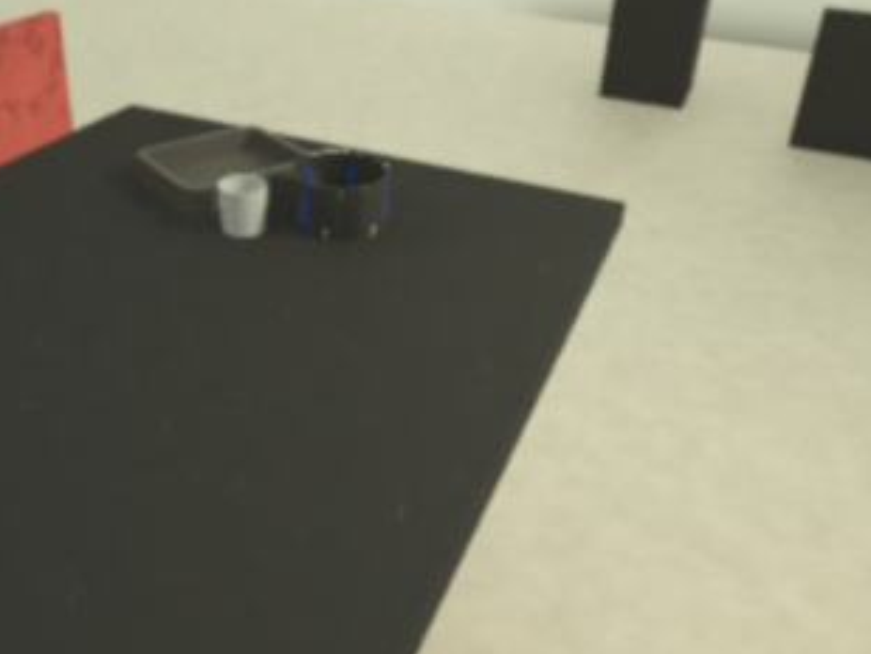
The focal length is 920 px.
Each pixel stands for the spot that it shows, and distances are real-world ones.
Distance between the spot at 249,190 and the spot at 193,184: 10.4 cm
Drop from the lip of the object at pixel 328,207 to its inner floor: 5.3 cm
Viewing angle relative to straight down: 58°
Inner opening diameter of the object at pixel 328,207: 9.2 cm
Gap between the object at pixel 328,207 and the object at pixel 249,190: 2.5 cm
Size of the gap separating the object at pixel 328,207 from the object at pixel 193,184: 3.5 cm
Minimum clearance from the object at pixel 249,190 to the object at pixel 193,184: 2.2 cm
